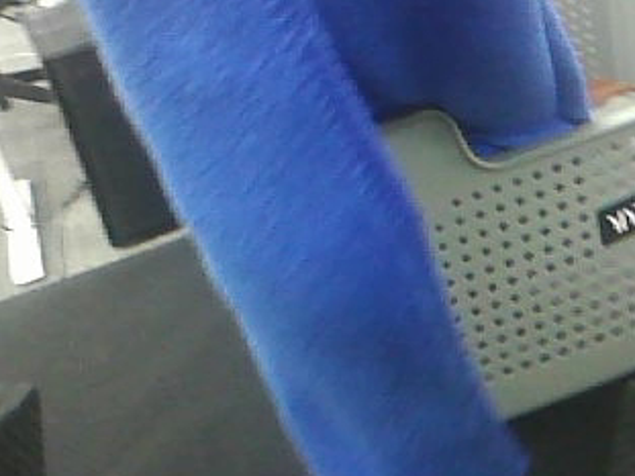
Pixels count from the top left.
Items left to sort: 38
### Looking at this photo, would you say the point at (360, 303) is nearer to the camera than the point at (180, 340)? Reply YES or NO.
YES.

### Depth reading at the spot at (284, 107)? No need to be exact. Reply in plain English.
8 inches, roughly.

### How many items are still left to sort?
There are 38 items left to sort.

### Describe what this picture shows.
A strip of soft, fuzzy fabric crosses the view in front of a container with rows of small holes, with a dark surface below.

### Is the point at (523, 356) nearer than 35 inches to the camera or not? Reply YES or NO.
YES.

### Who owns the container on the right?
Can't tell from the photo

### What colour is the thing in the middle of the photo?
Bright blue

